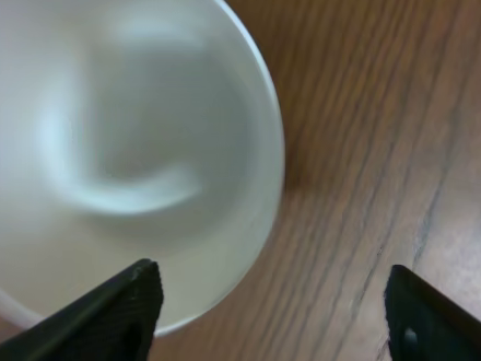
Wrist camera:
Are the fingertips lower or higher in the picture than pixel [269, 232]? lower
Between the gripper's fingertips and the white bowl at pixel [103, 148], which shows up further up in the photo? the white bowl at pixel [103, 148]
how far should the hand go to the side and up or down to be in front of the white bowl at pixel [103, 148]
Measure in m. left by 0.07, up by 0.02
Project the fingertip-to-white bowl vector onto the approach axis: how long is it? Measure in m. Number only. 0.06
